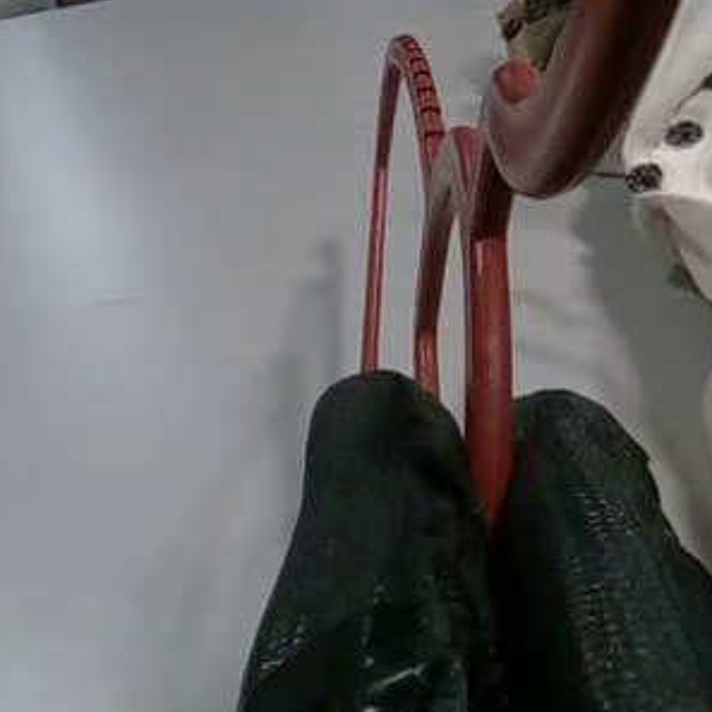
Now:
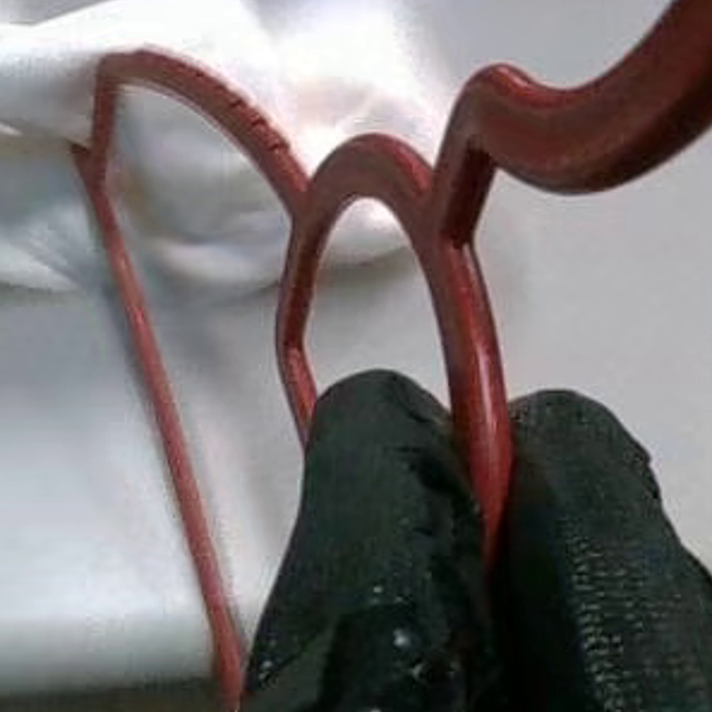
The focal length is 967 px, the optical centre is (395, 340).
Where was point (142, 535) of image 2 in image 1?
out of view
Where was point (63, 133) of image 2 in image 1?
moved
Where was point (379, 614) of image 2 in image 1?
on the gripper
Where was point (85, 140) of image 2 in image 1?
moved
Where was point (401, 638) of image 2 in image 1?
on the gripper
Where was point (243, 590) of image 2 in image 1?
out of view
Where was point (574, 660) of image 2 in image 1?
on the gripper
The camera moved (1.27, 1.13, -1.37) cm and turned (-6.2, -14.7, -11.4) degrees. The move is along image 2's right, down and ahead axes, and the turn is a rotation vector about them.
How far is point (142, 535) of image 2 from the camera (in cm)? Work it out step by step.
In image 1: out of view, so can't triangulate
Depth by eye ≈ 20.6 cm
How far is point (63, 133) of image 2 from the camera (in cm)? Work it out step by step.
In image 1: it moved, so can't triangulate
Depth by eye ≈ 24.9 cm
